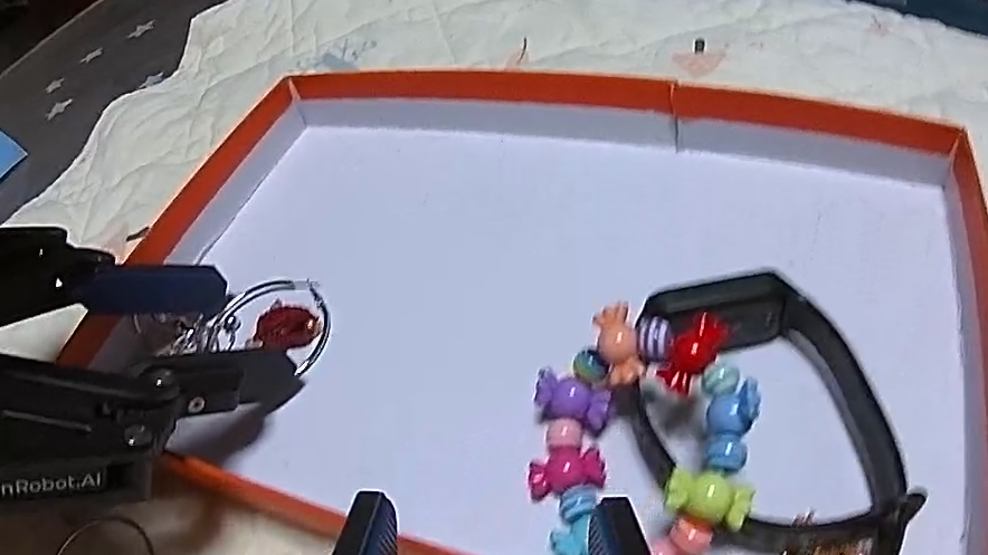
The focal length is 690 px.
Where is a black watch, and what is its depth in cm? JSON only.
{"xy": [761, 307], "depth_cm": 18.4}
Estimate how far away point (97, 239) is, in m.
0.300
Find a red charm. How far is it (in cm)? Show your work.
Pixel: (693, 352)
Edge pixels: (666, 384), (717, 319)
Size in the image = sqrt((717 - 666)^2 + (384 - 319)^2) = 83 px
Physical size ≈ 2.1 cm
Depth = focal length * physical size / size in the image = 690 * 2.1 / 83 = 17.5 cm
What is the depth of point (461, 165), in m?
0.277
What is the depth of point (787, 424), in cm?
17.9
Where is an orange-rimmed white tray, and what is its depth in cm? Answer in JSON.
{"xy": [463, 217], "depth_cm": 25.7}
